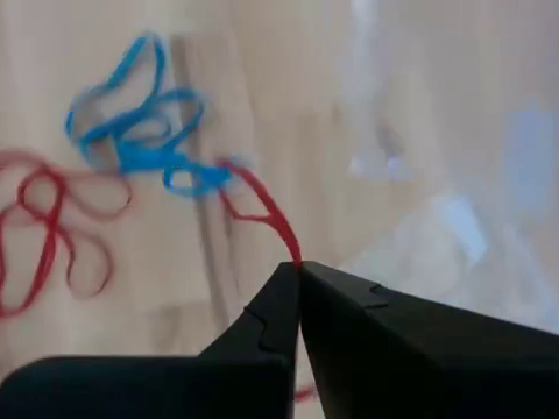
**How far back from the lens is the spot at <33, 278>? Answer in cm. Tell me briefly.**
From the lens, the spot at <33, 278> is about 21.2 cm away.

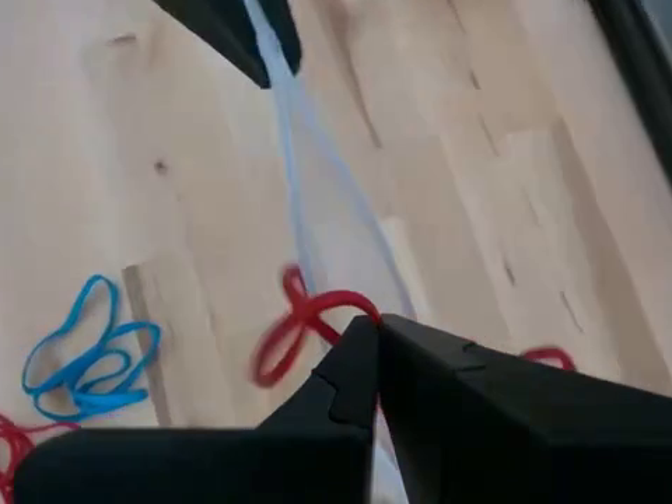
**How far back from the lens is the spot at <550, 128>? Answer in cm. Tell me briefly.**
From the lens, the spot at <550, 128> is about 30.8 cm away.

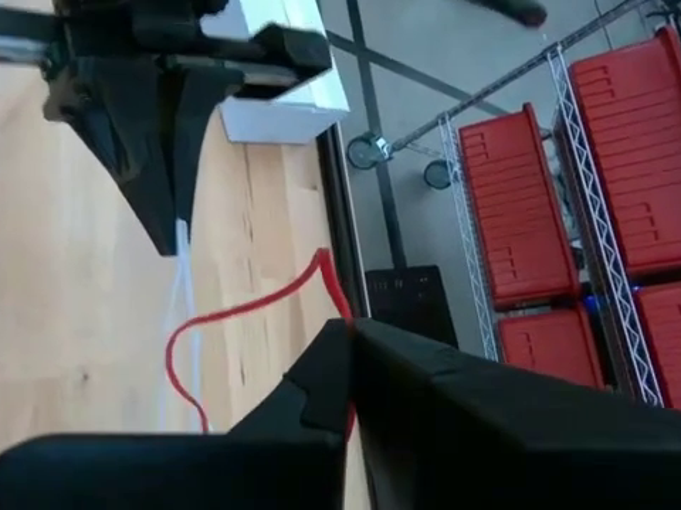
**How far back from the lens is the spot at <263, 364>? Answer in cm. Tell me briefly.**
From the lens, the spot at <263, 364> is about 41.5 cm away.

